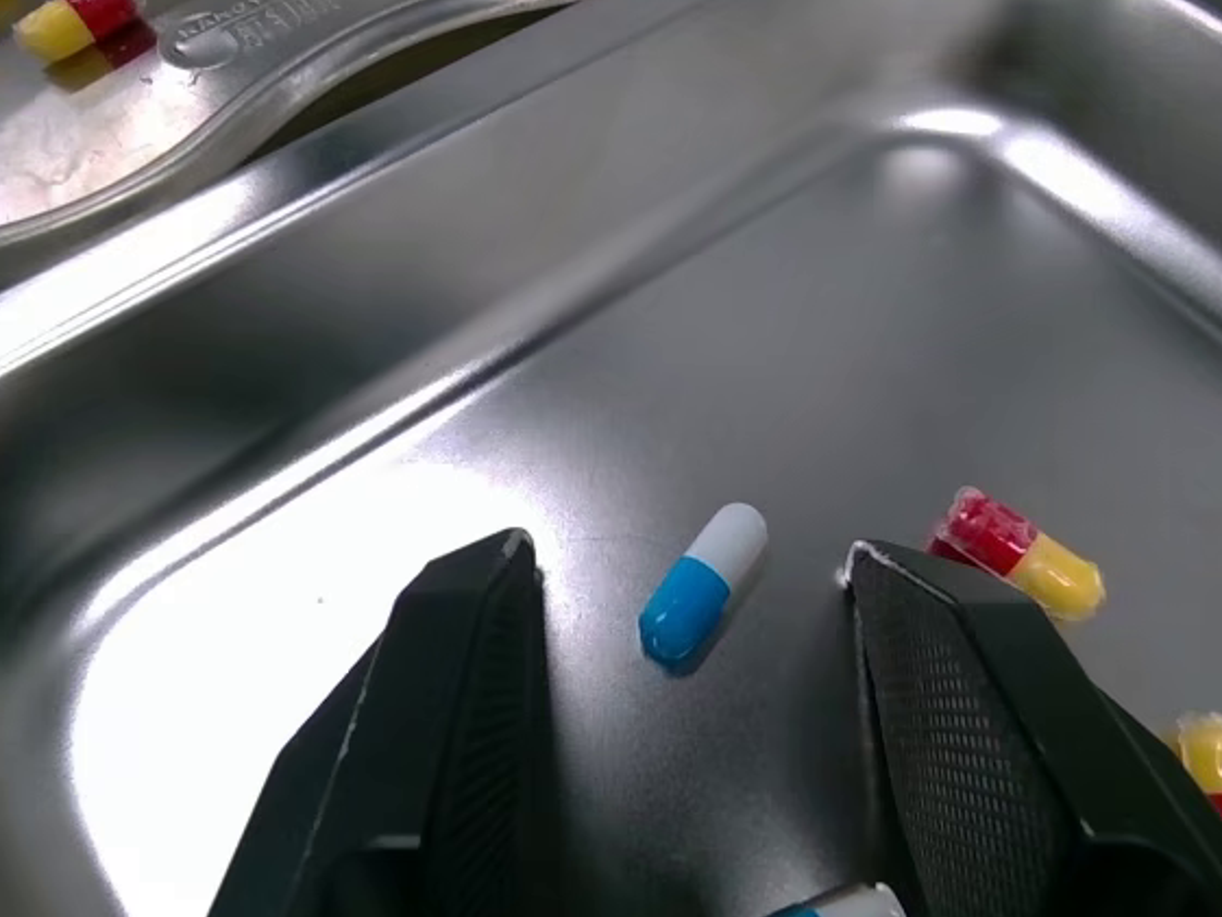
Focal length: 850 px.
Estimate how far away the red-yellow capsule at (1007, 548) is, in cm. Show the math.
True size: about 2.0 cm
Edge pixels: (945, 514), (1101, 601)
Size in the image = sqrt((1101 - 945)^2 + (601 - 514)^2) = 179 px
Distance = focal length * true size / size in the image = 850 * 2.0 / 179 = 9.5 cm
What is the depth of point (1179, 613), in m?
0.106
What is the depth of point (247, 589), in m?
0.105
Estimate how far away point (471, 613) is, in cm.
8.5
